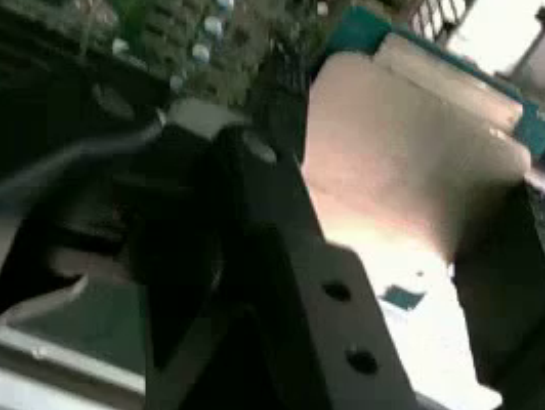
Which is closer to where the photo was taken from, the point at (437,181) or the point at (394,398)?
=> The point at (394,398).
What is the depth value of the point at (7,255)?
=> 10.1cm.
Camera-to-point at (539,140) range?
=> 14.3cm.
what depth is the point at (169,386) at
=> 9.8cm.
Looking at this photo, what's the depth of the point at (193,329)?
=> 9.8cm.
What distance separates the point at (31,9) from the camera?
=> 38.5cm.
